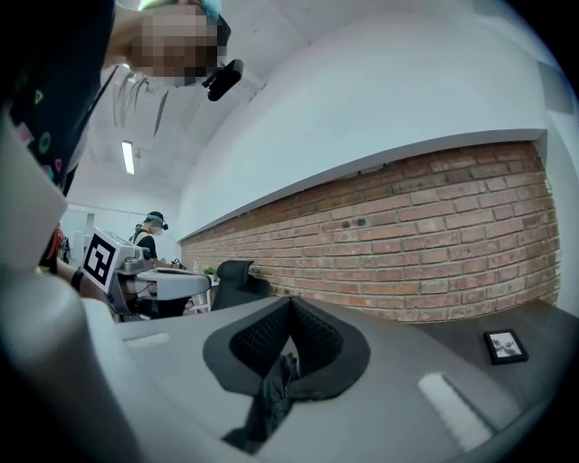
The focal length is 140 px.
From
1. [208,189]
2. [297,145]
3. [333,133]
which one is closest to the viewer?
[333,133]

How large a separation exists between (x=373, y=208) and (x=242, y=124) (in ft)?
4.775

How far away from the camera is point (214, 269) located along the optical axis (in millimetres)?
1507

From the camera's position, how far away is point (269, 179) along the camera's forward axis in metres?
0.769

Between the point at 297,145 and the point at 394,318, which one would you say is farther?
the point at 297,145

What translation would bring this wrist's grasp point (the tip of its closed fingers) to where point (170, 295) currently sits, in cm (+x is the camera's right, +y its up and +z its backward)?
(-16.1, -3.8, -3.6)

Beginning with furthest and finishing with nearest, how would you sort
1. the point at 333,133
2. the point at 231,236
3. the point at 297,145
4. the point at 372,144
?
the point at 231,236 > the point at 297,145 > the point at 333,133 > the point at 372,144

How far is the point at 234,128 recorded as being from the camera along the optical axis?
126.7cm

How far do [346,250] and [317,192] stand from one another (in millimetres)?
352

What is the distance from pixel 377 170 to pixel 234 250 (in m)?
1.247

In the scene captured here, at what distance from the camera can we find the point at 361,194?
0.582 metres

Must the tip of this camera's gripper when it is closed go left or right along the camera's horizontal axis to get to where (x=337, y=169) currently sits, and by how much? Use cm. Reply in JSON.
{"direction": "right", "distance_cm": 20.6}

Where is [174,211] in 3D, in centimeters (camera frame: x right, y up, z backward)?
(-340.3, 54.3, -325.0)

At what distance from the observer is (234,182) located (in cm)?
105.7

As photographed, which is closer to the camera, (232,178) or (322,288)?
(322,288)

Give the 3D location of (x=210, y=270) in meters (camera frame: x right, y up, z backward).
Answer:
(-0.917, -0.469, -1.389)

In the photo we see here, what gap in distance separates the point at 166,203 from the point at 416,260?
16.221 feet

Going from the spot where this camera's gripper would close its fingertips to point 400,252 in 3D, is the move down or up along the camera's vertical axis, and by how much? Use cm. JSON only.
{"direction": "down", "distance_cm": 4.0}

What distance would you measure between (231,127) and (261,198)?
131.8 cm

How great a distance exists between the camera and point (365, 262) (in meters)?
0.550

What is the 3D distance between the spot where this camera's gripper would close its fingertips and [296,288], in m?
0.721

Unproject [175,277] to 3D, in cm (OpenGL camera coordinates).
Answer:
(-16.1, -6.7, -15.3)

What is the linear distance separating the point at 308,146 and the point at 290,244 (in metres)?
0.547

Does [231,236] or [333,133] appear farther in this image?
[231,236]

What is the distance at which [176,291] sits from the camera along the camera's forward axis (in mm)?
149

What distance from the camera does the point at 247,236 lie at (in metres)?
1.113

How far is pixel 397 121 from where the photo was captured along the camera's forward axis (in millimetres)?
347
